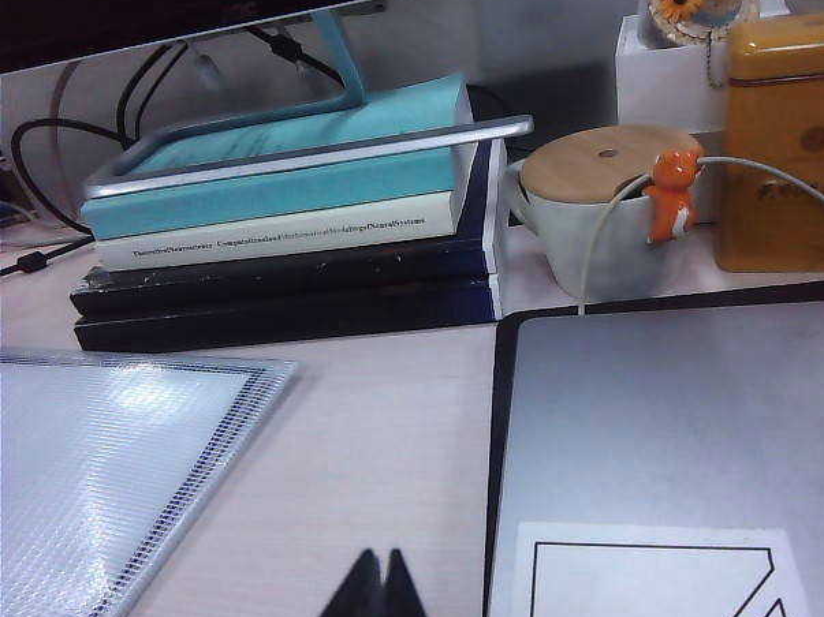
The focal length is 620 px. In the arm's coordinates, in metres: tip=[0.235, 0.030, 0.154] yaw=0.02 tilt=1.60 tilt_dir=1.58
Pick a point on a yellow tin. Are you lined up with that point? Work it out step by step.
Yellow tin: pixel (800, 142)
Where the gripper would land, going straight down: below the image
Gap right in the image: about 0.187 m
Gap up in the image: about 0.269 m
Image right, in the arm's axes = (cos(yaw), sin(yaw)) = (cos(0.02), sin(0.02)) = (1.000, 0.020)
Image up, in the arm's axes = (-sin(yaw), cos(yaw)) = (-0.020, 1.000)
Move = gap right * image right + gap up * image up = 0.187 * (1.000, 0.020) + 0.269 * (-0.020, 1.000) = (0.182, 0.273) m
Goal = tip + move = (0.235, 0.030) + (0.182, 0.273) = (0.417, 0.303) m
Distance to move = sqrt(0.182^2 + 0.273^2) = 0.328 m
Lined up (within 0.02 m)? 0.328 >= 0.02, so no
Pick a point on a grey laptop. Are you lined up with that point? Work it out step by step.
Grey laptop: pixel (683, 427)
Where the gripper would land, going straight down: below the image
Gap right in the image: about 0.086 m
Gap up in the image: about 0.136 m
Image right, in the arm's axes = (cos(yaw), sin(yaw)) = (cos(0.02), sin(0.02)) = (1.000, 0.020)
Image up, in the arm's axes = (-sin(yaw), cos(yaw)) = (-0.020, 1.000)
Move = gap right * image right + gap up * image up = 0.086 * (1.000, 0.020) + 0.136 * (-0.020, 1.000) = (0.083, 0.138) m
Goal = tip + move = (0.235, 0.030) + (0.083, 0.138) = (0.318, 0.168) m
Distance to move = sqrt(0.083^2 + 0.138^2) = 0.161 m
Lined up (within 0.02 m)? 0.161 >= 0.02, so no
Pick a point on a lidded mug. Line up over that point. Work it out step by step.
Lidded mug: pixel (623, 253)
Where the gripper would land, going straight down: below the image
Gap right in the image: about 0.091 m
Gap up in the image: about 0.259 m
Image right, in the arm's axes = (cos(yaw), sin(yaw)) = (cos(0.02), sin(0.02)) = (1.000, 0.020)
Image up, in the arm's axes = (-sin(yaw), cos(yaw)) = (-0.020, 1.000)
Move = gap right * image right + gap up * image up = 0.091 * (1.000, 0.020) + 0.259 * (-0.020, 1.000) = (0.086, 0.261) m
Goal = tip + move = (0.235, 0.030) + (0.086, 0.261) = (0.321, 0.291) m
Distance to move = sqrt(0.086^2 + 0.261^2) = 0.275 m
Already lined up (within 0.02 m)? 0.275 >= 0.02, so no
